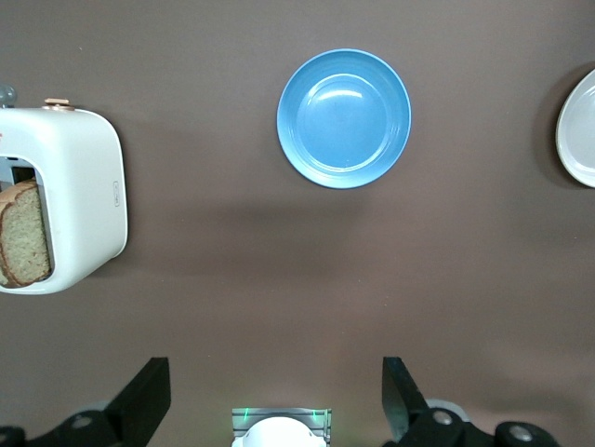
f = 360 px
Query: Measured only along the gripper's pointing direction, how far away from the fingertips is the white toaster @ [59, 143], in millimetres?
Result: 260
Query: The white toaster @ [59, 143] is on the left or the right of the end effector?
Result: left
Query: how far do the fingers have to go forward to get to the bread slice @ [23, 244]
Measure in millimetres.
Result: 231
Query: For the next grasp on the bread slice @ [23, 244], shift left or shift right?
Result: left
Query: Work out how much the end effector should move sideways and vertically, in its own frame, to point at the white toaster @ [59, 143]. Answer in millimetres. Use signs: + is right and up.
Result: [-269, 136]
